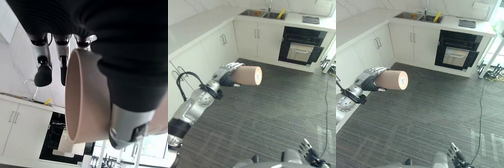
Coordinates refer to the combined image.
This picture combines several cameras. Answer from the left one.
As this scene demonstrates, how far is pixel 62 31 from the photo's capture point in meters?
0.086

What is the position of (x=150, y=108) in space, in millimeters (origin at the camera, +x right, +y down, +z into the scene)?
(38, 14, 63)

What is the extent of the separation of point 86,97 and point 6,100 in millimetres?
1416

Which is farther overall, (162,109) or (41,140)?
(41,140)

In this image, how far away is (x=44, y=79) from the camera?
4.64 inches

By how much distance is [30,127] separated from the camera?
4.023 ft

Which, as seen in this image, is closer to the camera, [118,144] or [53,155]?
[118,144]

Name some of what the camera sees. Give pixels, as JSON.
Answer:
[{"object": "cup", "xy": [87, 105]}]

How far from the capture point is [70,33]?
0.091 m

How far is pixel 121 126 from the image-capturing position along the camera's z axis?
0.072 m

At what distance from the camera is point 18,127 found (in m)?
1.189

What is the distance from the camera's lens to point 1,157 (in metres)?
1.107

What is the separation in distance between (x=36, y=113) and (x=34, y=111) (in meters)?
0.035

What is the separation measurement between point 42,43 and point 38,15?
45 mm

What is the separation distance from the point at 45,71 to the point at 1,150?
59.57 inches

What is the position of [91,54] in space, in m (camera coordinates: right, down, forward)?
(0.006, -0.026, 0.097)

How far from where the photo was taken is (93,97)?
8.1cm

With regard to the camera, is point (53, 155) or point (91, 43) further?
point (53, 155)
